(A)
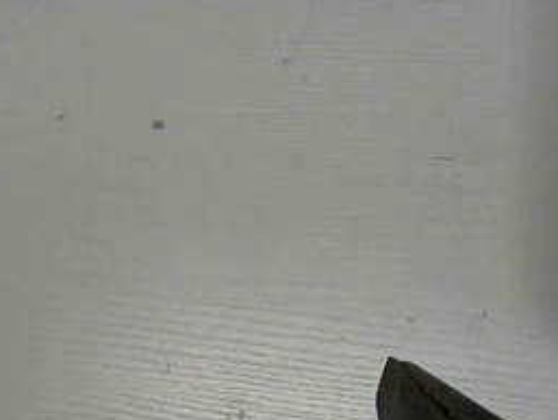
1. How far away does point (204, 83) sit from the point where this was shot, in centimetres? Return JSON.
{"answer_cm": 45.0}
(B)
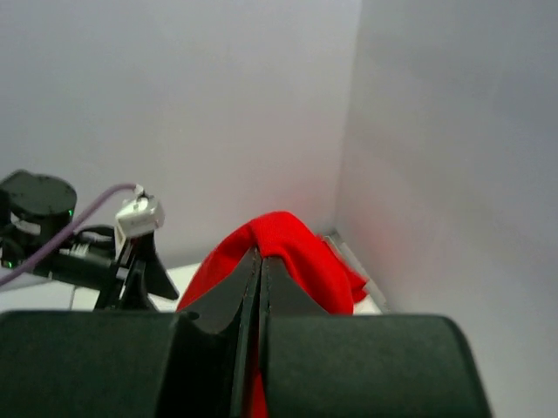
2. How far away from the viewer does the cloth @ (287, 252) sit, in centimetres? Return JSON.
{"answer_cm": 13.1}
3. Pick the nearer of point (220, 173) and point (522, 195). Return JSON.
{"answer": "point (522, 195)"}
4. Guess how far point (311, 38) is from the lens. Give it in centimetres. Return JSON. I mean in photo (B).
{"answer_cm": 72.7}
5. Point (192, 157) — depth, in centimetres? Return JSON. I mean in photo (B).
{"answer_cm": 79.6}
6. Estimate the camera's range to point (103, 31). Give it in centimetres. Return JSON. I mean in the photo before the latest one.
{"answer_cm": 47.3}
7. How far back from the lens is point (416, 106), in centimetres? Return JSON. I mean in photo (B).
{"answer_cm": 62.4}
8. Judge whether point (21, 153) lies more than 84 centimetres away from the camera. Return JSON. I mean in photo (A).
{"answer": false}
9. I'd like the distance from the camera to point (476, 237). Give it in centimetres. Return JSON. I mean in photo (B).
{"answer_cm": 54.6}
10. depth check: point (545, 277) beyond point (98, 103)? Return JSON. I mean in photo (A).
{"answer": false}
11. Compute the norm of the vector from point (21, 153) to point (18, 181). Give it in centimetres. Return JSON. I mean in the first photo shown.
{"answer_cm": 1.7}
